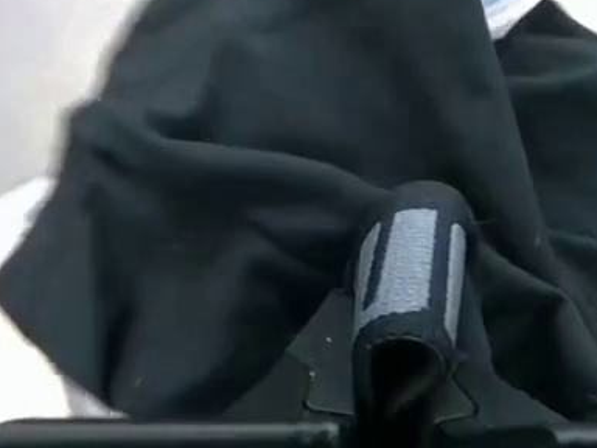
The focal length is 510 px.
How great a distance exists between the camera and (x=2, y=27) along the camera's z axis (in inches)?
54.77

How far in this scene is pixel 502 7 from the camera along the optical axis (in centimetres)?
26.8

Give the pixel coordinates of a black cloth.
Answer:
[277,218]

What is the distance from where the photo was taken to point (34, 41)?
135.5cm

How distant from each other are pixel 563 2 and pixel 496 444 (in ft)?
0.92

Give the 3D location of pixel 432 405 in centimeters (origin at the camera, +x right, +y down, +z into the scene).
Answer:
(1.7, 2.2, 6.1)

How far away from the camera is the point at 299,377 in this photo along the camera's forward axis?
0.07 m

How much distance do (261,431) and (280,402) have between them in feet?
0.09

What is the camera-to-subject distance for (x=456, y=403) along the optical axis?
60 millimetres

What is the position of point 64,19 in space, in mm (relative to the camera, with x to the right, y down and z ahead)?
(-610, -533, 1335)

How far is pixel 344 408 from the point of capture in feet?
0.20

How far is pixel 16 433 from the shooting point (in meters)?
0.04

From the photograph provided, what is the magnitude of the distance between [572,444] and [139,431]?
1.18 inches

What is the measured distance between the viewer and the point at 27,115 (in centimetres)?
133.2
